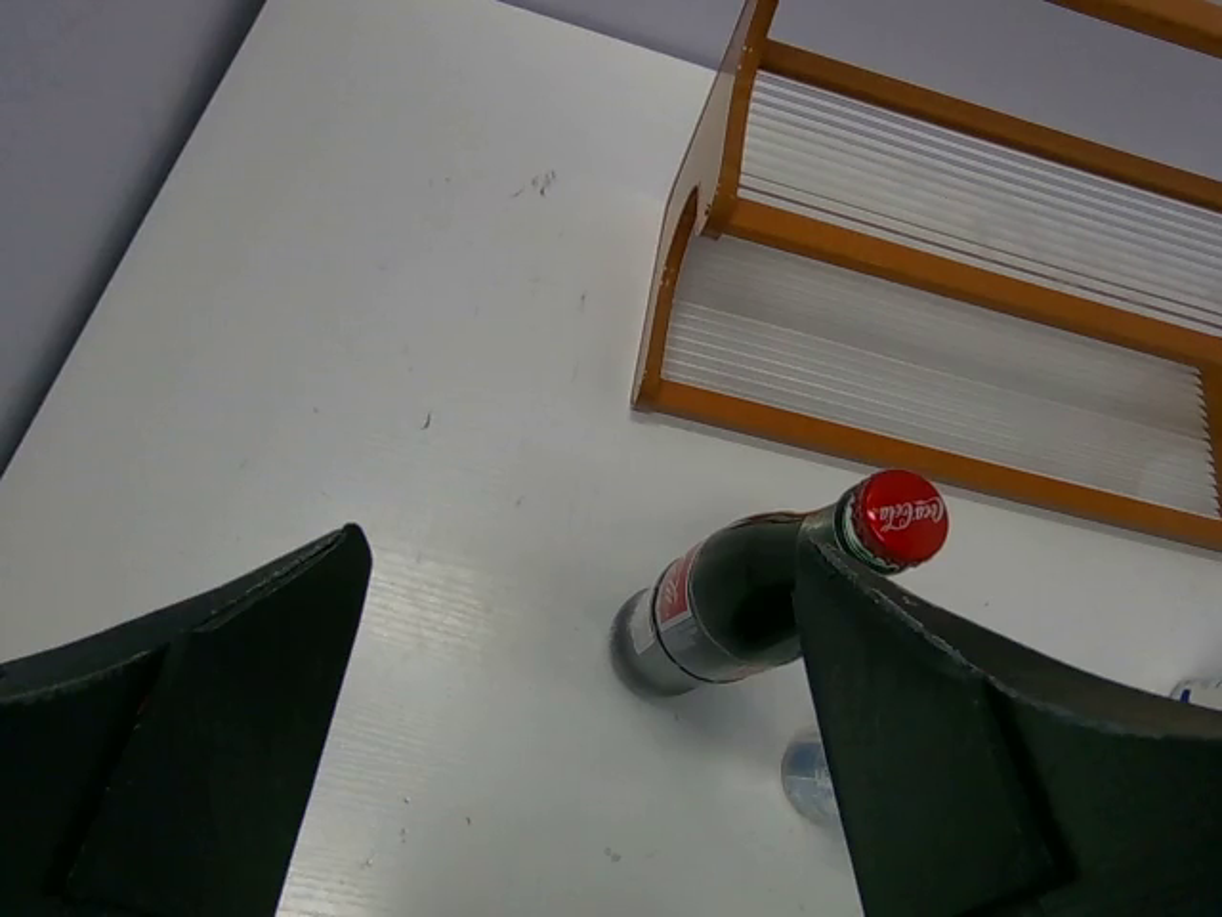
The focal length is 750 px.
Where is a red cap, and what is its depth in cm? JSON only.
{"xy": [902, 524], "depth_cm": 20.2}
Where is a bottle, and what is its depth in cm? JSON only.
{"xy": [715, 621], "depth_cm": 28.8}
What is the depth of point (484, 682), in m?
0.437
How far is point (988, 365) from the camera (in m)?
0.587
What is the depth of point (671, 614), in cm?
32.7
